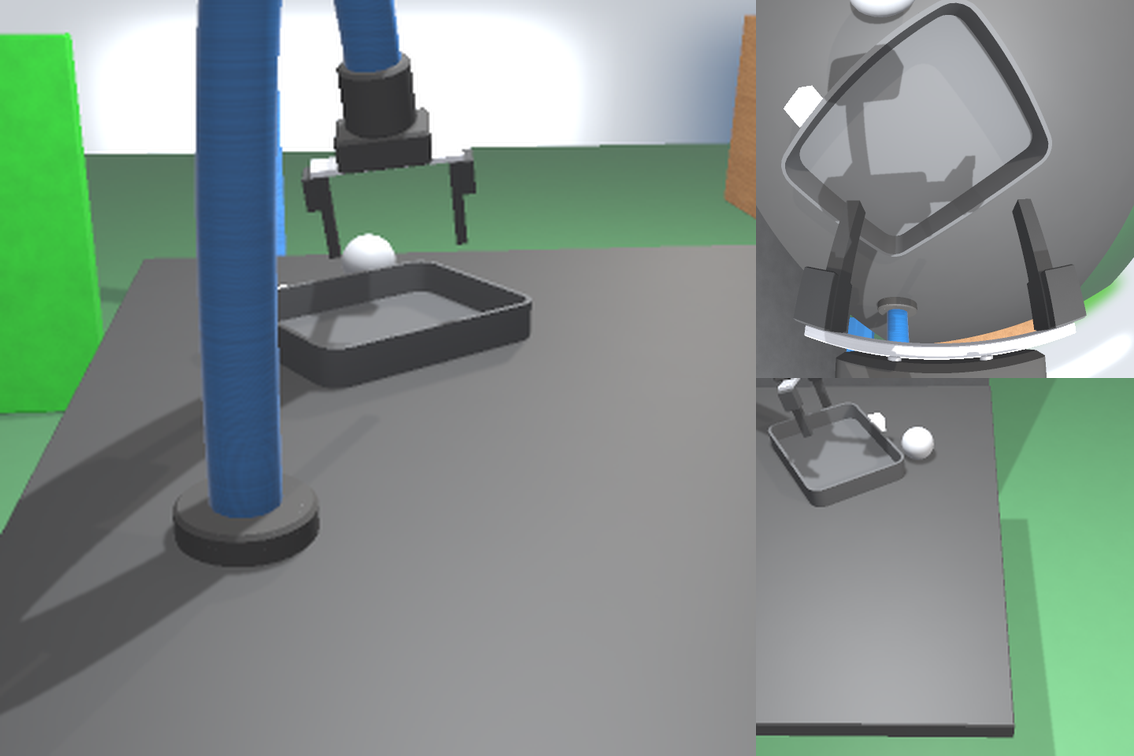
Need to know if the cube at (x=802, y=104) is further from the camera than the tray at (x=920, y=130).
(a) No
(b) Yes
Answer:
a
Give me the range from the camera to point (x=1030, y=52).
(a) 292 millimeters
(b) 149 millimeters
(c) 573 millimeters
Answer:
b
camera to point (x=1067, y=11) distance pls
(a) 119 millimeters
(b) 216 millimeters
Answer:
a
